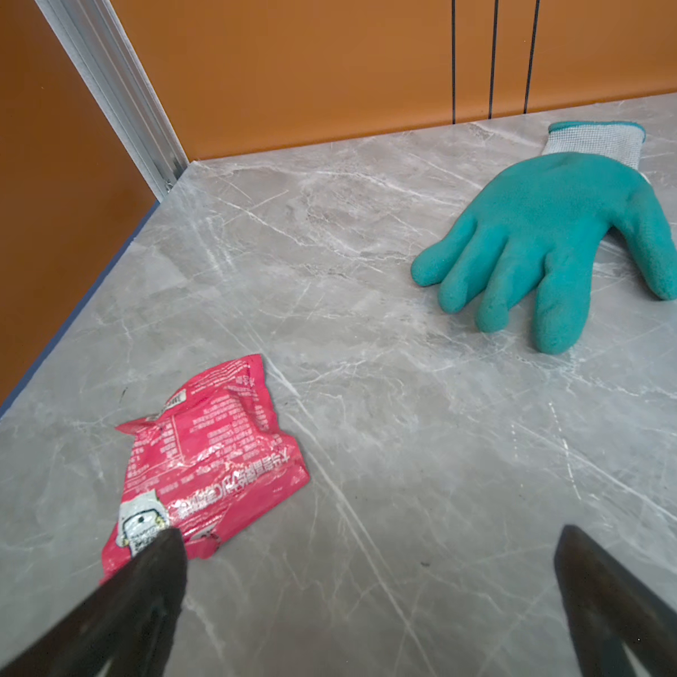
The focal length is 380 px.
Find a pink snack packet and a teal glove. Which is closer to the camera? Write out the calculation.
Pink snack packet: pixel (218, 466), depth ≈ 17.0 cm
Teal glove: pixel (522, 241), depth ≈ 22.0 cm
Comparison: 17.0 < 22.0
Closer to the camera: pink snack packet
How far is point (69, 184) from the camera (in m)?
0.343
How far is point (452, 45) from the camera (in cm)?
36.4
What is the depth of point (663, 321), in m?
0.191
